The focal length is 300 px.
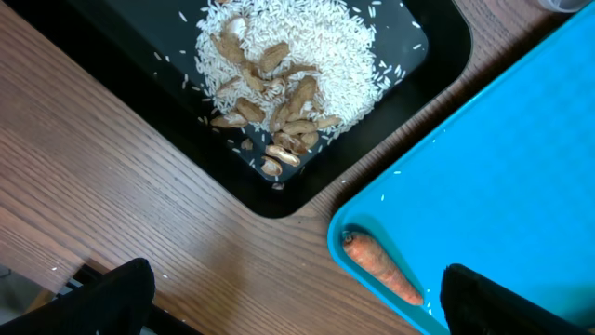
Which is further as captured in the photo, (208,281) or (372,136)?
(208,281)

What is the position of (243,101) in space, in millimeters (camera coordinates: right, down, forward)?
(-42, -49, 226)

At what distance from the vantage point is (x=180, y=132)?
0.218 m

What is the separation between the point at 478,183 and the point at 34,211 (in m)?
0.401

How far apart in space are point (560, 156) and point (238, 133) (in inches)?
10.61

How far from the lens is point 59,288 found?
312mm

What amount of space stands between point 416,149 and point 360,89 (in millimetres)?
66

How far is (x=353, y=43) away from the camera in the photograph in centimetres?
21.2

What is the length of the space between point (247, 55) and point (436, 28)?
12.8 centimetres

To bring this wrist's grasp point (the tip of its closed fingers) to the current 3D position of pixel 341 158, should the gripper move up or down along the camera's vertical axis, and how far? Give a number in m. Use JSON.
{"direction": "up", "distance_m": 0.041}

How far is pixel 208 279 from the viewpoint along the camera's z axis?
309 mm

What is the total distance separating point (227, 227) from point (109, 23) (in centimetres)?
18.5

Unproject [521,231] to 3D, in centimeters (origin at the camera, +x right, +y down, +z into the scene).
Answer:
(21.1, 6.0, 28.4)

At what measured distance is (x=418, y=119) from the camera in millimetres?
241

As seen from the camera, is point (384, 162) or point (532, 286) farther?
point (532, 286)

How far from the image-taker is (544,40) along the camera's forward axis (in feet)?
0.667

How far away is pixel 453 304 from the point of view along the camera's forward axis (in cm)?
8.8

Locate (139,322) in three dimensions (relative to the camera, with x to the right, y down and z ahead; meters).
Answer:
(-0.047, 0.045, 0.088)

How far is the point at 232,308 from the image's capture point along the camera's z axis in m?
0.326

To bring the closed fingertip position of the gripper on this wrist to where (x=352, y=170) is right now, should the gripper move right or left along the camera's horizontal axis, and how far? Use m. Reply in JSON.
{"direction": "right", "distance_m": 0.047}

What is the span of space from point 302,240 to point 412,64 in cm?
17.9

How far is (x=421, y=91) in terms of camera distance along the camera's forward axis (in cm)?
20.7

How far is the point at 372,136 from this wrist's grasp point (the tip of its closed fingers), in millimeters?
144

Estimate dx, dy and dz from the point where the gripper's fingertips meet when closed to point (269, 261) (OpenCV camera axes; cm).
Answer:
(-2.8, 5.8, 20.4)

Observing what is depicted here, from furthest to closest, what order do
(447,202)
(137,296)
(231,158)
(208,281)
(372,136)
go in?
(208,281) > (447,202) > (231,158) > (372,136) > (137,296)

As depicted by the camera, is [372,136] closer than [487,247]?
Yes

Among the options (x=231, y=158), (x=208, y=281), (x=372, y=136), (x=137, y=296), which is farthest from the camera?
(x=208, y=281)
